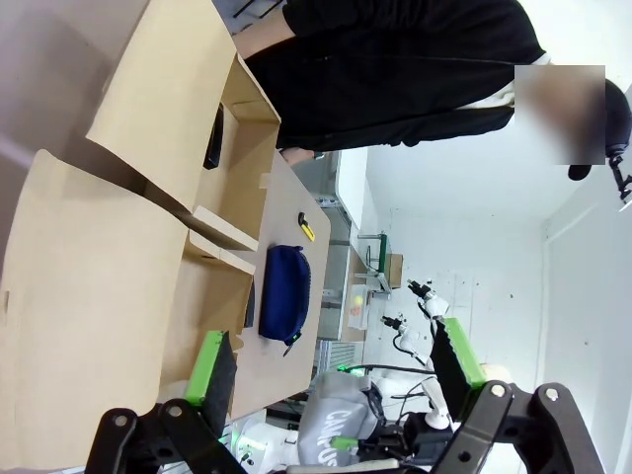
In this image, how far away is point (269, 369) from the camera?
0.829 metres

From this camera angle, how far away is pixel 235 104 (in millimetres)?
578

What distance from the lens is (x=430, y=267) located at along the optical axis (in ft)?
13.018

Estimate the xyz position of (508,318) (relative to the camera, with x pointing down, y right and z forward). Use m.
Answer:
(0.841, 2.120, 3.504)

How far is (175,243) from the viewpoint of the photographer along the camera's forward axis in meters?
0.360

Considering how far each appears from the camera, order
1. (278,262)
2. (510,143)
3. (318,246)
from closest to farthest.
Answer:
1. (278,262)
2. (318,246)
3. (510,143)

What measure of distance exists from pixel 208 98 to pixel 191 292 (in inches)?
11.59

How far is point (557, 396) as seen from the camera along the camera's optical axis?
81 millimetres

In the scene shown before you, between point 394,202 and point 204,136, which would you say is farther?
point 394,202

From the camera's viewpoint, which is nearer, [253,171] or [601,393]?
[253,171]

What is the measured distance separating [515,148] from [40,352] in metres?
3.163

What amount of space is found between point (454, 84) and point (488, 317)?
3.550 meters

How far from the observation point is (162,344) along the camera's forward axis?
343mm

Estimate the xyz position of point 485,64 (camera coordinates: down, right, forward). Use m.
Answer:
(-0.353, 0.337, 0.596)

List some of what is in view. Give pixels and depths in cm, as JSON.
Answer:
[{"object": "yellow knife", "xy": [307, 225], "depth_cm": 101.7}, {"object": "box", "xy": [90, 297], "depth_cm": 25.3}]

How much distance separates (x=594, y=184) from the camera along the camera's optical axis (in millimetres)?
2399

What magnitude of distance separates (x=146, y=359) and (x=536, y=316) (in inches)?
161.20

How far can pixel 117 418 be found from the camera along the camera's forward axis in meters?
0.084
